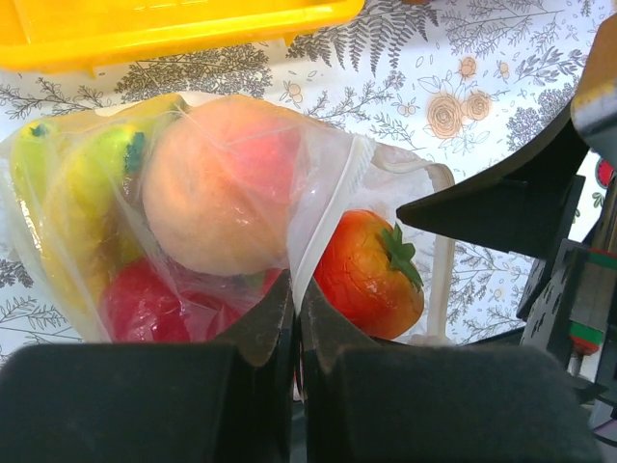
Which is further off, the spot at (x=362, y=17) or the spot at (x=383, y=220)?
spot at (x=362, y=17)
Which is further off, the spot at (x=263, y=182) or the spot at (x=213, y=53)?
spot at (x=213, y=53)
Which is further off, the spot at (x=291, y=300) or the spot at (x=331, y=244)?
spot at (x=331, y=244)
